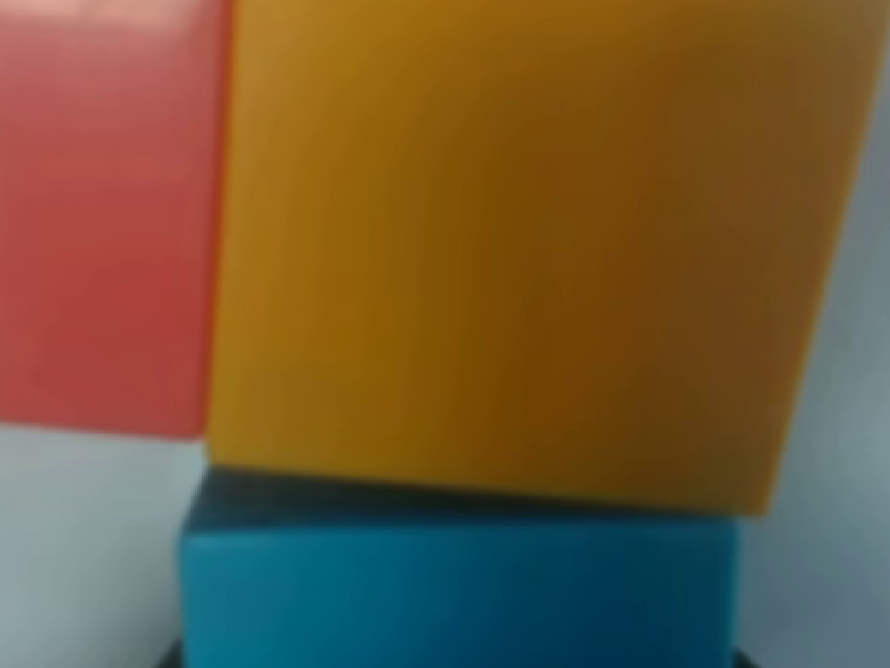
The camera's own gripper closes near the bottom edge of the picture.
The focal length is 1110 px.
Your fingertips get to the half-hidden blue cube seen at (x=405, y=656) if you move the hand 0.002 m left, 0.015 m up and 0.019 m back.
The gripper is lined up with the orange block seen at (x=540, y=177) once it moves 0.008 m right and 0.055 m up.
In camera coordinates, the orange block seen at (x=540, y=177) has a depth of 0.086 m.
